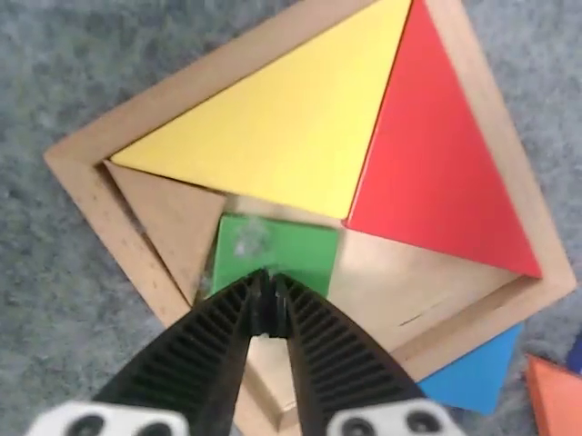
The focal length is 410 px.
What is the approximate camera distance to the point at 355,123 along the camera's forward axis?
4.70 inches

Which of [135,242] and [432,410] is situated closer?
[432,410]

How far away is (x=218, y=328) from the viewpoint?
0.330 ft

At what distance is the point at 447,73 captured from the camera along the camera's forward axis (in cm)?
12.0

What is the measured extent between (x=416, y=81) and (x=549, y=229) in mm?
65

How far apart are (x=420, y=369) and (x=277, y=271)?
6.0cm

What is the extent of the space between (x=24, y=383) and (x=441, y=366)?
137 millimetres

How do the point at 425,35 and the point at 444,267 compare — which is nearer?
the point at 425,35

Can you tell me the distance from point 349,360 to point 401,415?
1.9 centimetres

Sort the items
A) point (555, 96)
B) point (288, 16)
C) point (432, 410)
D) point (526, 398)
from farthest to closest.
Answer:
point (526, 398), point (555, 96), point (288, 16), point (432, 410)

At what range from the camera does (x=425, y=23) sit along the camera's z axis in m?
0.116

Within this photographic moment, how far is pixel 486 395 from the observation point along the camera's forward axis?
0.464 ft

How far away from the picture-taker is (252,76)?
0.373 ft

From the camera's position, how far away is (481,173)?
127 mm

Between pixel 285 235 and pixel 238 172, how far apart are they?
0.077ft

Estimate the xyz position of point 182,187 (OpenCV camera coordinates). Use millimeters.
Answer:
(-33, -9, 117)

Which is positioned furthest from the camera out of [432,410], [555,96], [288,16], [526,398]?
[526,398]

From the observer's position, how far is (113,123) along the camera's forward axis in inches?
4.40

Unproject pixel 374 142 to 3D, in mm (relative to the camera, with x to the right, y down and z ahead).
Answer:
(22, -23, 121)

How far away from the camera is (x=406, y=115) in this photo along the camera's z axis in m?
0.121

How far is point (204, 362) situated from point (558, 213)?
0.416ft

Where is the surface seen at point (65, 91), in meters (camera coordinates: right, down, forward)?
(-0.067, -0.036, 0.117)
